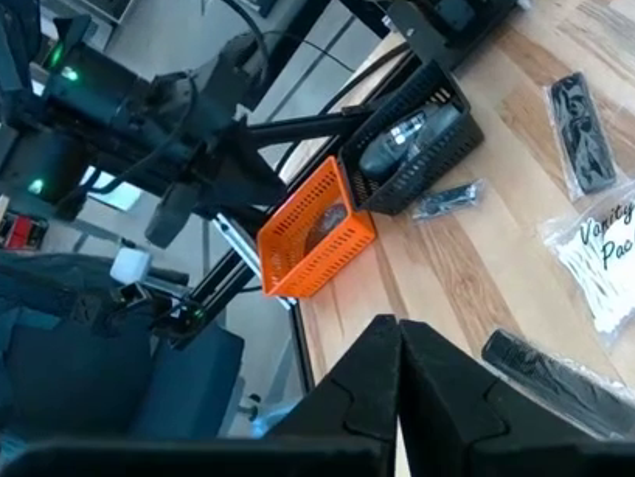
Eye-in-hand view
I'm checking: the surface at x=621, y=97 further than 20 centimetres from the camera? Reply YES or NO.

YES

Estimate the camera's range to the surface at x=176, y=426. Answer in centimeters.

141.0 centimetres

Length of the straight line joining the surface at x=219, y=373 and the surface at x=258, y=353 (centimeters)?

64.3 centimetres

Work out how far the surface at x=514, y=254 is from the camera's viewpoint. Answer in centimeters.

41.8 centimetres

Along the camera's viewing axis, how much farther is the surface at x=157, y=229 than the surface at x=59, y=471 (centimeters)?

36.6 centimetres

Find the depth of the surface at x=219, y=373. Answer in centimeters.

139.7 centimetres

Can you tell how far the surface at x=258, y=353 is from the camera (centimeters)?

203.3 centimetres

